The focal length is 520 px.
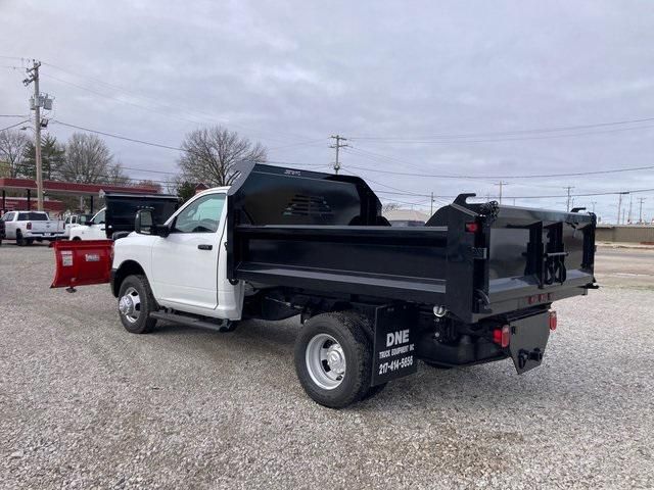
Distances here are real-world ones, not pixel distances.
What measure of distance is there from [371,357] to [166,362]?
269cm

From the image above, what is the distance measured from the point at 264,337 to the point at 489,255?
13.7 ft

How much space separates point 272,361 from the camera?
5969 mm

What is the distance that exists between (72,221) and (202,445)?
1234 inches

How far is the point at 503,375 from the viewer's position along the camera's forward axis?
5.63m

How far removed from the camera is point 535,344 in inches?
179

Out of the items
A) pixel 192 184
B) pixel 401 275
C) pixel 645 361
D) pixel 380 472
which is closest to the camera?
pixel 380 472

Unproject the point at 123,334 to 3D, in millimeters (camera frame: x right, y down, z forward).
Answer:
(-2809, 1232, 7188)

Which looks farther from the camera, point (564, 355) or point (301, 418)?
point (564, 355)

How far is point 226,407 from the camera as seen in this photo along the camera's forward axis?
452cm

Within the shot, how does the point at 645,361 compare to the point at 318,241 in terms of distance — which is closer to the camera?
the point at 318,241

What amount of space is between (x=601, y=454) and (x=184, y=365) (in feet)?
13.4

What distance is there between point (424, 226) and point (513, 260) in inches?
29.4

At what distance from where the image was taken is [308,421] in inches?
168

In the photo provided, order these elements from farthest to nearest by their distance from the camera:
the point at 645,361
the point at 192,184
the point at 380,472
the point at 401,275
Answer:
the point at 192,184, the point at 645,361, the point at 401,275, the point at 380,472

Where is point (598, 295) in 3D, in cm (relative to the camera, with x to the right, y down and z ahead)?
(639, 119, 1229)

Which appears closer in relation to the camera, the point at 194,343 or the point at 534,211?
the point at 534,211

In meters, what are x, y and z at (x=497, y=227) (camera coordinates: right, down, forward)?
(1.24, -0.13, 3.81)

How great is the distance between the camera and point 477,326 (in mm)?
4250

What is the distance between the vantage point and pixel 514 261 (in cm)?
408

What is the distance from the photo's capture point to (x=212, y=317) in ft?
20.2

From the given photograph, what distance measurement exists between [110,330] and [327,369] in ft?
13.3

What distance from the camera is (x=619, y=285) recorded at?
1474 cm
